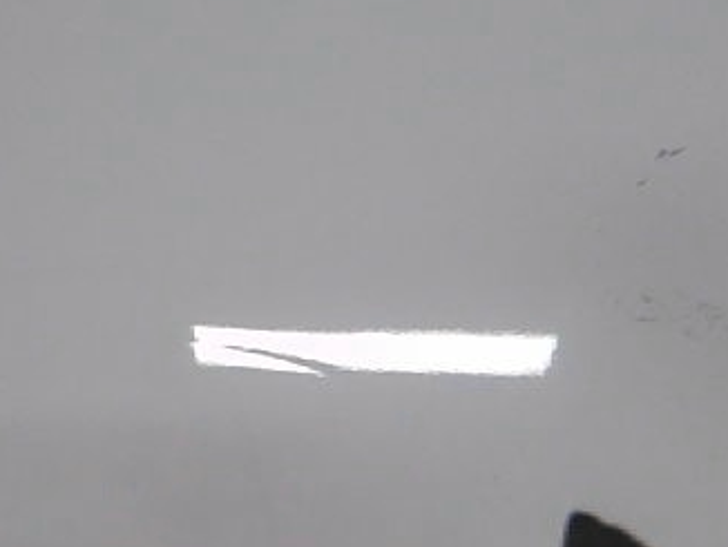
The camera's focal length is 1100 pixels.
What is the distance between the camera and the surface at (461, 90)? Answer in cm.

40.1 centimetres

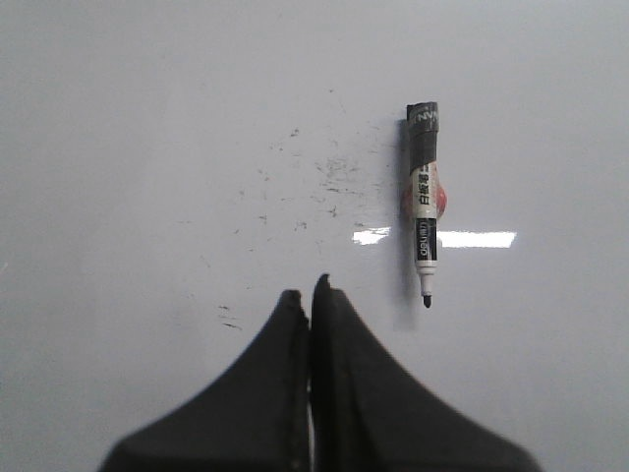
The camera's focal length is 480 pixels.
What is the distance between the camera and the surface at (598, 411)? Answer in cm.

33.3 centimetres

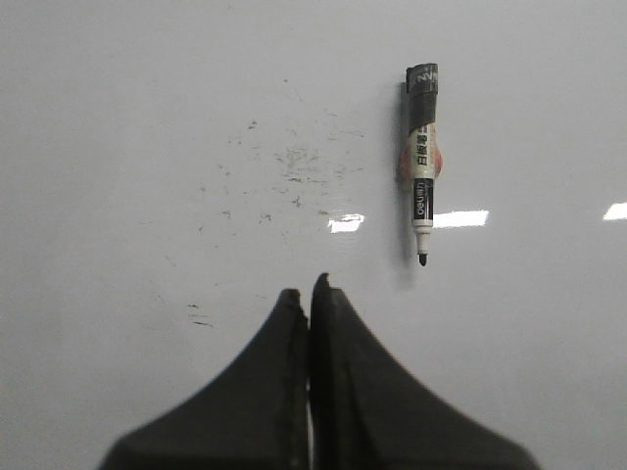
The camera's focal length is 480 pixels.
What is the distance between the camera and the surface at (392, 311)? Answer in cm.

34.6 centimetres

